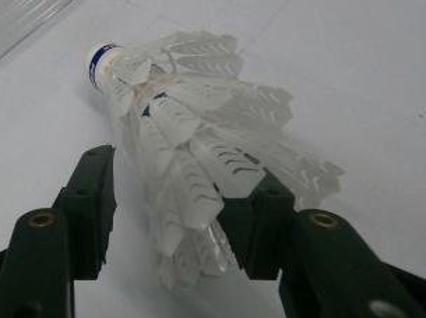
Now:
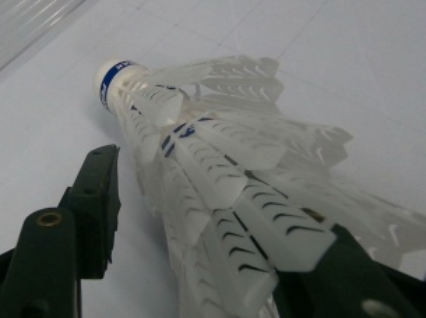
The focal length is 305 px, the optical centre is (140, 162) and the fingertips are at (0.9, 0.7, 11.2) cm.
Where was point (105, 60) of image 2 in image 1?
[94, 44]
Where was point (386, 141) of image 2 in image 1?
[337, 112]
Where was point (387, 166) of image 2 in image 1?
[337, 132]
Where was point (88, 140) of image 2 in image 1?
[80, 116]
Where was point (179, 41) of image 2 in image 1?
[162, 29]
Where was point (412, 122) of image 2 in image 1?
[361, 95]
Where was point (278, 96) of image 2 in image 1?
[240, 71]
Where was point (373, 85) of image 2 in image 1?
[330, 65]
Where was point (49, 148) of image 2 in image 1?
[45, 124]
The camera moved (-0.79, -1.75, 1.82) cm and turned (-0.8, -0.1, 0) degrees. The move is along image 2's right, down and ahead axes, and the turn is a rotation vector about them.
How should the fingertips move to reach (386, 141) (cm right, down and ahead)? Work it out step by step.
Match in image 1: (337, 112)
Lens distortion: small
With the camera's turn undone = (337, 112) rotated by (0.8, 0.1, 0) degrees = (338, 108)
Disparity in x = 338 - 386 = -48 px
Pixels from centre = 338 - 140 = 198 px
Depth = (focal length × move right - pixels from centre × move ahead) / disparity = (305 × (-0.79) - 198 × 1.82) / (-48) = (-240.95 - 360.36) / (-48) = -601.31 / (-48) = 12.5 cm
Right of the camera = (x - centre x) × depth / focal length = (386 - 140) × 12.5 / 305 = 10.1 cm
Down from the camera = (y - centre y) × depth / focal length = (141 - 162) × 12.5 / 305 = -0.9 cm
Offset = (right, down, depth) - fingertips = (10.1, -0.9, 12.5) - (0.9, 0.7, 11.2) = (9.2, -1.6, 1.3) cm
Between the fingers? no
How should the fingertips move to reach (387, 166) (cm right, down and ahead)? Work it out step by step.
Match in image 1: (337, 132)
Lens distortion: small
With the camera's turn undone = (337, 132) rotated by (0.8, 0.1, 0) degrees = (338, 128)
Disparity in x = 338 - 387 = -49 px
Pixels from centre = 338 - 140 = 198 px
Depth = (focal length × move right - pixels from centre × move ahead) / disparity = (305 × (-0.79) - 198 × 1.82) / (-49) = (-240.95 - 360.36) / (-49) = -601.31 / (-49) = 12.3 cm
Right of the camera = (x - centre x) × depth / focal length = (387 - 140) × 12.3 / 305 = 10.0 cm
Down from the camera = (y - centre y) × depth / focal length = (166 - 162) × 12.3 / 305 = 0.2 cm
Offset = (right, down, depth) - fingertips = (10.0, 0.2, 12.3) - (0.9, 0.7, 11.2) = (9.1, -0.5, 1.1) cm
Between the fingers? no
